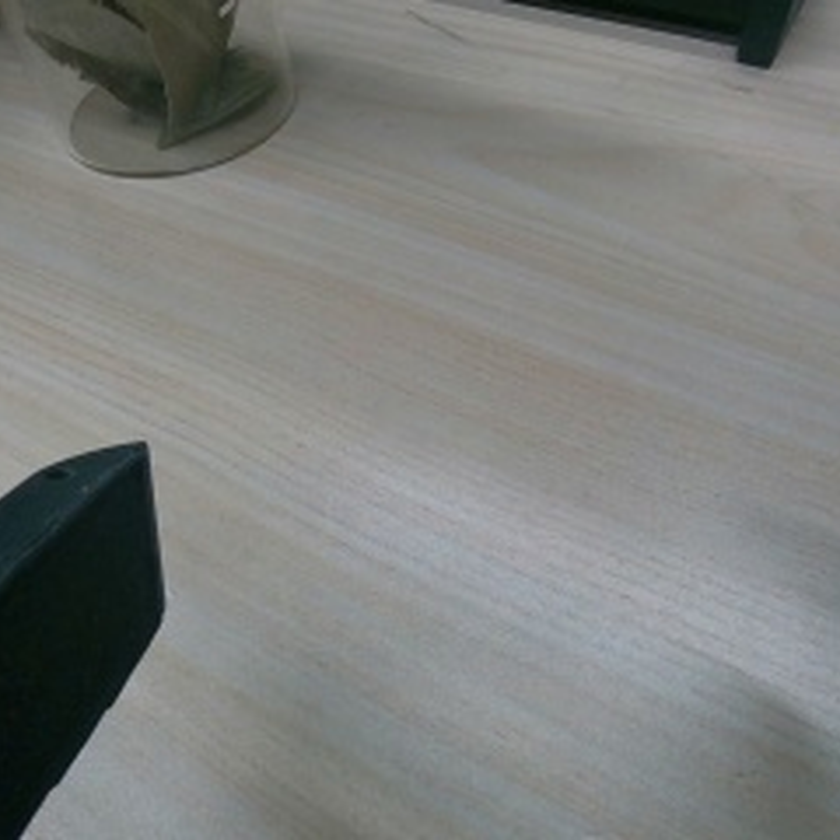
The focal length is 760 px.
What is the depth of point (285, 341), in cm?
15.6
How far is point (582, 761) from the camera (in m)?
0.105
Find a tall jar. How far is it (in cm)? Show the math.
Position in the image: (162, 75)
Opposite edges: (36, 87), (292, 87)
Apparent size = 292 - 36 = 256 px
Real size: about 6.2 cm
Depth = focal length * real size / apparent size = 760 * 6.2 / 256 = 18.4 cm
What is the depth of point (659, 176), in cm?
18.2
